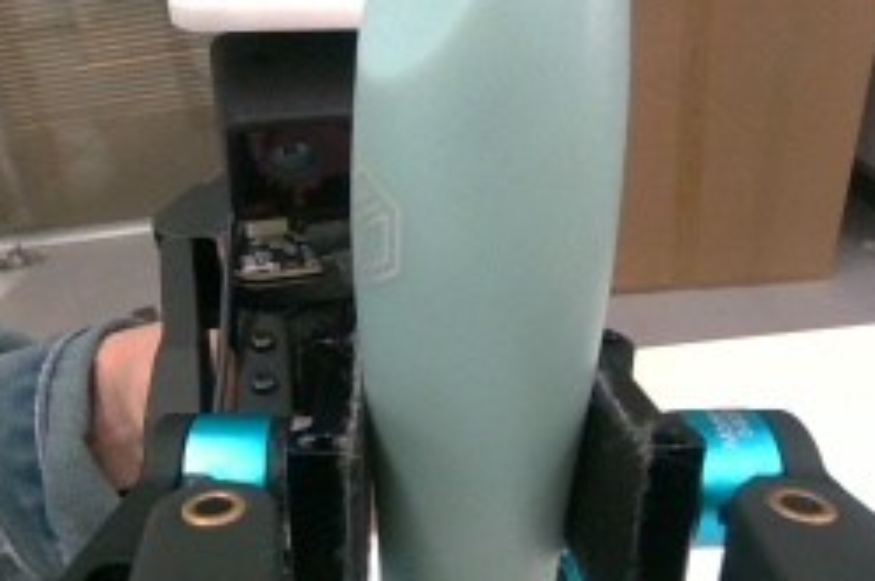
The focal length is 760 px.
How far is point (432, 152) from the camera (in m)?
0.070
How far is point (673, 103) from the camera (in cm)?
161.2
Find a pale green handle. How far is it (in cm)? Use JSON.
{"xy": [491, 78], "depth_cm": 6.7}
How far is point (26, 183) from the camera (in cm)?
261.0
